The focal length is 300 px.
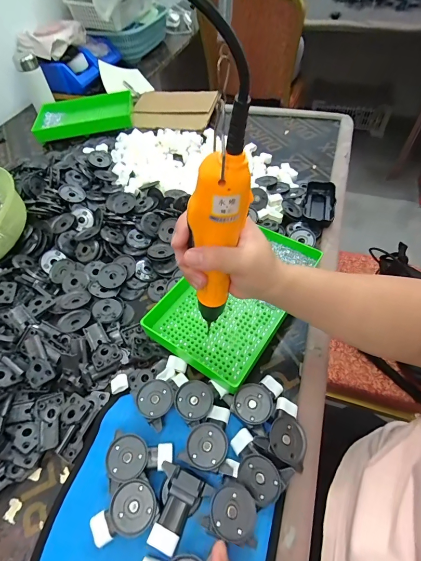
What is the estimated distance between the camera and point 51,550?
29.2cm

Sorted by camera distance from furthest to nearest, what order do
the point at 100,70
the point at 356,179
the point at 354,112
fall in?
the point at 354,112 → the point at 356,179 → the point at 100,70

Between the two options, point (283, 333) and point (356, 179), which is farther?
point (356, 179)

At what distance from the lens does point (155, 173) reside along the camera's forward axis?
2.028ft

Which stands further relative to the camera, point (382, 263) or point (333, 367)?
point (382, 263)

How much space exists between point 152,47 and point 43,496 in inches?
54.26

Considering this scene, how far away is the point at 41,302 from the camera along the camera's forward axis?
1.391 ft

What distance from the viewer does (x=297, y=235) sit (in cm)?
50.6

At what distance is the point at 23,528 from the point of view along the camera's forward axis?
0.995 feet

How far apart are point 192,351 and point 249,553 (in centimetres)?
20.1

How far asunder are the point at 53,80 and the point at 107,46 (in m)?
0.22

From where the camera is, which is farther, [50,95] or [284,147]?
[50,95]

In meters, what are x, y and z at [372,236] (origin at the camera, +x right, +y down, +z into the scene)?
(0.815, -0.220, 1.524)

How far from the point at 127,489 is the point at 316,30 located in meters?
1.66

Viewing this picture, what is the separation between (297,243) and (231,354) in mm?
200

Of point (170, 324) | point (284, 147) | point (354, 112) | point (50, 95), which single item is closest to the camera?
point (170, 324)

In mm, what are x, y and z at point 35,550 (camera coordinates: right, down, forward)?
(-168, 260, 291)

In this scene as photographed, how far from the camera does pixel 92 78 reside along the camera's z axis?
909 millimetres

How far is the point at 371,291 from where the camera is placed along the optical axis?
1.035 feet

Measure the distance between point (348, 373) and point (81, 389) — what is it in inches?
20.52

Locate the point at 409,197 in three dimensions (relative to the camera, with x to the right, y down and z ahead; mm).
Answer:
(1054, -438, 1606)

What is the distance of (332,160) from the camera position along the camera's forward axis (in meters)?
0.65

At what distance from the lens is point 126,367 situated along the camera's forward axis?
0.39 metres
